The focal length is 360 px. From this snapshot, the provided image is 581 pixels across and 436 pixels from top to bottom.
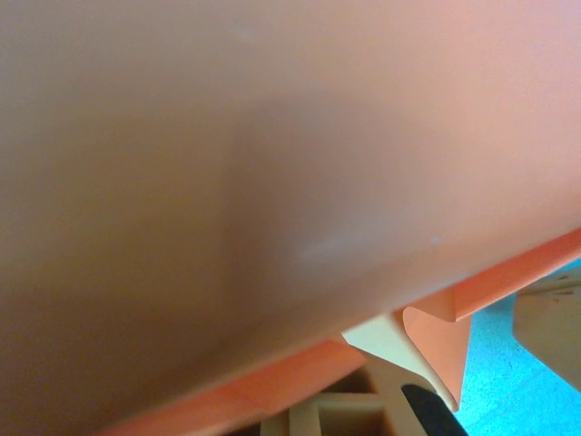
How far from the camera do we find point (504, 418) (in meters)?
0.125

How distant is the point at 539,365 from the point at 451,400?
0.161 feet

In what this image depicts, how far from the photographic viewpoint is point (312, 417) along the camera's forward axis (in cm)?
5.6

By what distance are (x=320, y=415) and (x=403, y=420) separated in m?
0.013

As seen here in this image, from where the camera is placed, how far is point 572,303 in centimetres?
9.9

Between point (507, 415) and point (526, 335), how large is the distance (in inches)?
1.41

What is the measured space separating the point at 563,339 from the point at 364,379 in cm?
7.3

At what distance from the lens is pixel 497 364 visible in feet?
0.418

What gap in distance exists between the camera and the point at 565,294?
0.342 ft

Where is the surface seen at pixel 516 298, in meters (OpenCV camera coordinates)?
(0.077, 0.028, 0.117)

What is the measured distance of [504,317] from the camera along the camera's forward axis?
0.132 m

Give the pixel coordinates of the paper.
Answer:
[272, 136]

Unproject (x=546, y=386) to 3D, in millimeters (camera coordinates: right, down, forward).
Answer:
(101, 66, 136)

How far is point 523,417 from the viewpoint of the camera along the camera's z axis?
0.422 ft

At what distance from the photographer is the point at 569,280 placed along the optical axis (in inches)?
4.56
